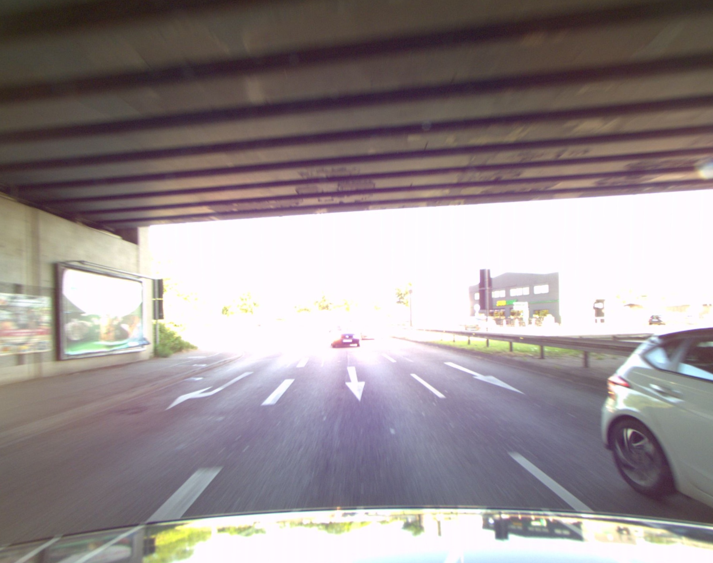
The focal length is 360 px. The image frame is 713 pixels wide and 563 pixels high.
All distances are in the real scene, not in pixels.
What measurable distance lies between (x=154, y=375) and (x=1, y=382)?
3273mm

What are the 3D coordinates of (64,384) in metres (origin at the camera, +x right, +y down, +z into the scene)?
(-7.58, 2.72, 9.28)

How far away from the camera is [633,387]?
2.96 m

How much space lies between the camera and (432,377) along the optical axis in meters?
9.51

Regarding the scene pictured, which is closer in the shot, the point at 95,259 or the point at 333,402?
the point at 333,402

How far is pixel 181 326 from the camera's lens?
5131 cm

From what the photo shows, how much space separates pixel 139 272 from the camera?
14.1 m

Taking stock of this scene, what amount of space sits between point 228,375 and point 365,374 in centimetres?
469

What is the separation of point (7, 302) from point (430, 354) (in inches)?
541

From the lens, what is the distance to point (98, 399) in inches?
297

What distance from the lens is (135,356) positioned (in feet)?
43.7

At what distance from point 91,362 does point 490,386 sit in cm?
1183

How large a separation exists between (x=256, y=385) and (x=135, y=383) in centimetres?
316

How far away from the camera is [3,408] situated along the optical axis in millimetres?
6724

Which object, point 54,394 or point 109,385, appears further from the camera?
point 109,385

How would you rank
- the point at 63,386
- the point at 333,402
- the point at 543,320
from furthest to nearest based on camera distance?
the point at 543,320, the point at 63,386, the point at 333,402

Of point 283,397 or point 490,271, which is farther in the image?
point 490,271

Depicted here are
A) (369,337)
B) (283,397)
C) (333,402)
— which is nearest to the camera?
(333,402)

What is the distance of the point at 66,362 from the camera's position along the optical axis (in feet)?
33.1

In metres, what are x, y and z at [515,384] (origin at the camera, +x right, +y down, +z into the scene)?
(3.76, 2.42, 8.16)

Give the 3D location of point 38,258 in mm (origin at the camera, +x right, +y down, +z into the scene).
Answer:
(-8346, -566, 9806)

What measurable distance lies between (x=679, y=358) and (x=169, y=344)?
58.0 feet

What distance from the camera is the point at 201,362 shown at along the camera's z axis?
14189mm
